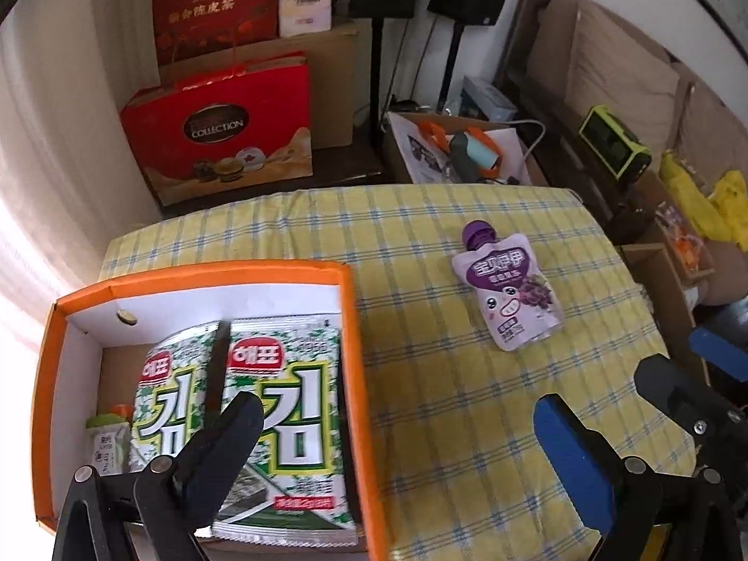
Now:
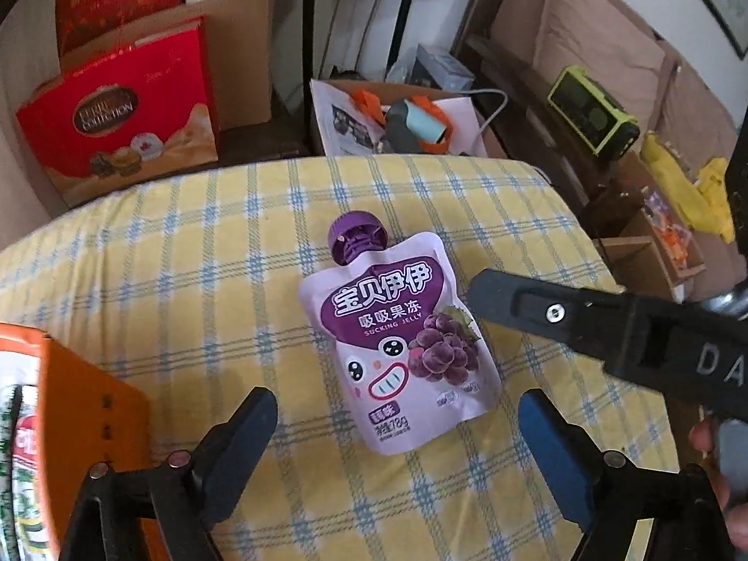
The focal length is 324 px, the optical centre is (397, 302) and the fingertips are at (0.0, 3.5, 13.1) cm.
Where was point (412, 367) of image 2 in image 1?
[522, 300]
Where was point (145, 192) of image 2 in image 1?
[313, 195]
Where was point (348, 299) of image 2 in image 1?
[482, 267]
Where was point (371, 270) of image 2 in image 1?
[492, 253]
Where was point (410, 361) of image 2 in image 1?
[520, 297]
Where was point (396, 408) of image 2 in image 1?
[515, 320]
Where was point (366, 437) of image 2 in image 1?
[496, 341]
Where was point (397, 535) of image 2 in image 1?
[514, 404]
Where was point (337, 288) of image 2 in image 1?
[475, 262]
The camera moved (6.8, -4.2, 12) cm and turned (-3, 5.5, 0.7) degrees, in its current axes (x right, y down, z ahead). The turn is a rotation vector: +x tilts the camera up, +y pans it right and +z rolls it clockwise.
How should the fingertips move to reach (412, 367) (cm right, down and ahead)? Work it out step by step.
Same point in image 1: (522, 300)
Lens distortion: small
With the camera's turn undone = (522, 300) rotated by (3, -5.5, -0.7) degrees = (487, 282)
Parallax in y = 282 - 367 = -85 px
Pixels from centre = 282 - 302 = -20 px
Depth = (focal length · move down - pixels from centre · move ahead) / parallax = (324 · (-4.2) - (-20) · 12) / (-85) = (-1360.8 - (-240)) / (-85) = -1120.8 / (-85) = 13.2 cm
Right of the camera = (x - centre x) · depth / focal length = (412 - 397) · 13.2 / 324 = 0.6 cm
Down from the camera = (y - centre y) · depth / focal length = (367 - 302) · 13.2 / 324 = 2.6 cm
From the fingertips = (right, down, depth) - fingertips = (0.6, 2.6, 13.2) - (0.0, 3.5, 13.1) = (0.6, -0.9, 0.1) cm
Between the fingers? yes
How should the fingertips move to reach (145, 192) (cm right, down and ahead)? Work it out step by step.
Same point in image 1: (313, 195)
Lens distortion: too large to triangulate
Estimated depth ≈ 17.2 cm
Right of the camera ≈ -18.3 cm
Down from the camera ≈ -8.0 cm
From the fingertips = (right, down, depth) - fingertips = (-18.3, -8.0, 17.2) - (0.0, 3.5, 13.1) = (-18.3, -11.5, 4.1) cm
Between the fingers? no
